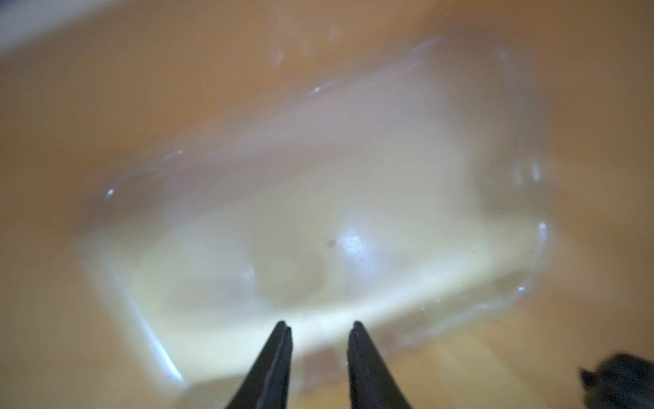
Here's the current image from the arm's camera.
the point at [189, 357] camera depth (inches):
4.8
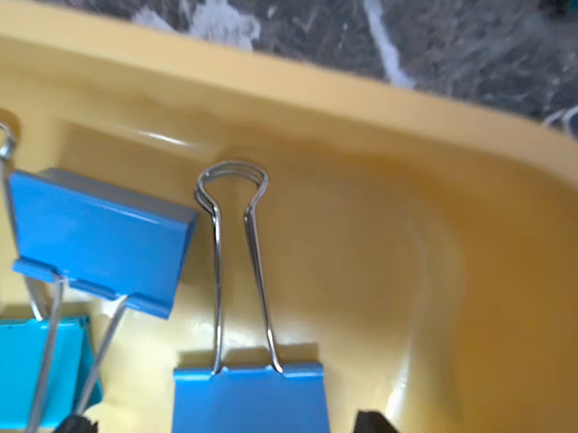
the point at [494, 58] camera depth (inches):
5.1
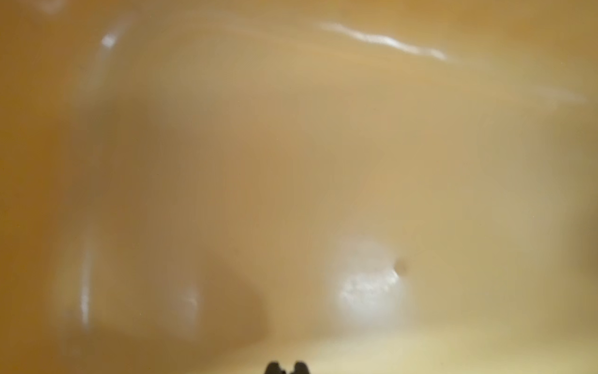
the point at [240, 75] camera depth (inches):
3.9
